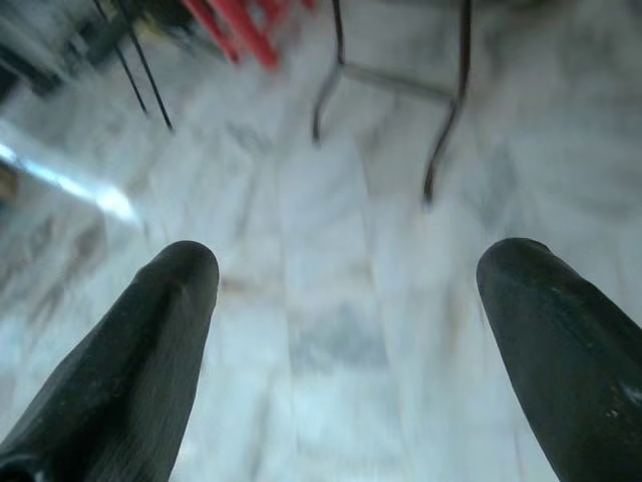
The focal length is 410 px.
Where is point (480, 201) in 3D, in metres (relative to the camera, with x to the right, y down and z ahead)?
(0.337, -0.078, 0.859)

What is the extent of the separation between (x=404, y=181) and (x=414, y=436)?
0.556 m

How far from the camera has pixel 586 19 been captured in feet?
2.958

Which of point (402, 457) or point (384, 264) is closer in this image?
point (402, 457)

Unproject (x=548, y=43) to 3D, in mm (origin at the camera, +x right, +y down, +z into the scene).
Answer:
(522, -448, 927)

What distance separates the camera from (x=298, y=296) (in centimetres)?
103.2

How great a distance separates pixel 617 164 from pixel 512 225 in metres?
0.242

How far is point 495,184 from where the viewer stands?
0.862 meters

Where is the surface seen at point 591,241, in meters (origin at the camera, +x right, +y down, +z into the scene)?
(0.532, 0.008, 0.792)

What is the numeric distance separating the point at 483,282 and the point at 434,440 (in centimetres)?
73.3

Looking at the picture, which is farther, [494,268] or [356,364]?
[356,364]

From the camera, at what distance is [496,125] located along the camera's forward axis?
0.913 meters

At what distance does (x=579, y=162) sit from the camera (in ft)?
2.706

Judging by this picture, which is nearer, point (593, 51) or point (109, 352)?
point (109, 352)

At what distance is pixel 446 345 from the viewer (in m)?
0.775

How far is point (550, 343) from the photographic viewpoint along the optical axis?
0.072 metres

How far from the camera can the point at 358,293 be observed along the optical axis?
3.048ft

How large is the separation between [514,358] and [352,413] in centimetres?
81.3

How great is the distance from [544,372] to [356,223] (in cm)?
94.0

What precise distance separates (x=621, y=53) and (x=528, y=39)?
0.200 m

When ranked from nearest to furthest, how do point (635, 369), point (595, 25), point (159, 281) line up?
point (635, 369), point (159, 281), point (595, 25)

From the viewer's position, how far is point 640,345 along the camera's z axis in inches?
2.35

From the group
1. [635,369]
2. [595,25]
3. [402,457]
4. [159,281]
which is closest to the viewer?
[635,369]
